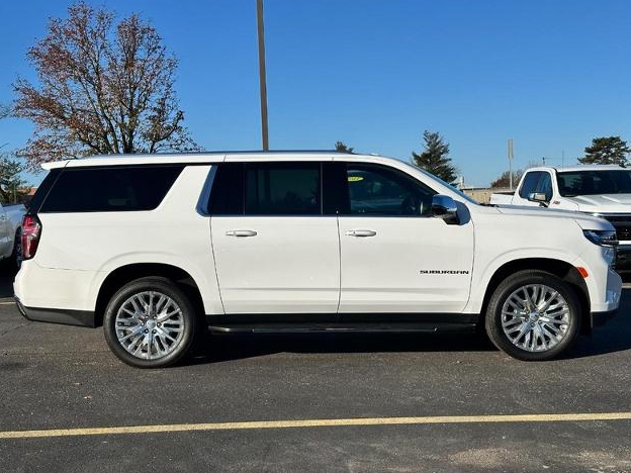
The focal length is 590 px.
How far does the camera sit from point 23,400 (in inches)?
182

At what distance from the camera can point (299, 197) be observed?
5.25 m

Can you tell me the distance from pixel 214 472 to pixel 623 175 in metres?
9.75

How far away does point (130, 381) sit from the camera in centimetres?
502

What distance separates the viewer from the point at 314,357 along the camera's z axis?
5.66m

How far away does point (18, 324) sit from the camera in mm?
7249

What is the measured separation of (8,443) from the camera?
150 inches

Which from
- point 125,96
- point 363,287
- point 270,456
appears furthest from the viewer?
point 125,96

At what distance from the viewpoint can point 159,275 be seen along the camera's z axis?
5339 millimetres

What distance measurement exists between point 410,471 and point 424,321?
2010mm

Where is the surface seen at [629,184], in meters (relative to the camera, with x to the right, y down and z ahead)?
(5.52, -0.92, 10.42)

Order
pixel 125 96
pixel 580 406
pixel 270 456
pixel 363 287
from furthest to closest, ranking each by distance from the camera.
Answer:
1. pixel 125 96
2. pixel 363 287
3. pixel 580 406
4. pixel 270 456

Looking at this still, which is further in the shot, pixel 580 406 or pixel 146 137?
pixel 146 137

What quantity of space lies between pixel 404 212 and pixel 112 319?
2738 mm

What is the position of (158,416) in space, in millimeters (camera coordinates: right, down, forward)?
(-1120, 1286, 4236)

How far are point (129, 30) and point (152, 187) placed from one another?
19.4 meters

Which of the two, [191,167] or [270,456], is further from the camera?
[191,167]

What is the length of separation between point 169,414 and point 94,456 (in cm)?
72

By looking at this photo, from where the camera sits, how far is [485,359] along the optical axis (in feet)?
18.1

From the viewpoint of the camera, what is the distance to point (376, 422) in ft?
13.3

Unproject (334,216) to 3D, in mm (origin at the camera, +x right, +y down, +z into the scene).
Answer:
(163, -171, 5159)

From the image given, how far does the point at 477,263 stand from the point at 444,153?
248ft

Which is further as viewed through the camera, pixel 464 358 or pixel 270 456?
pixel 464 358
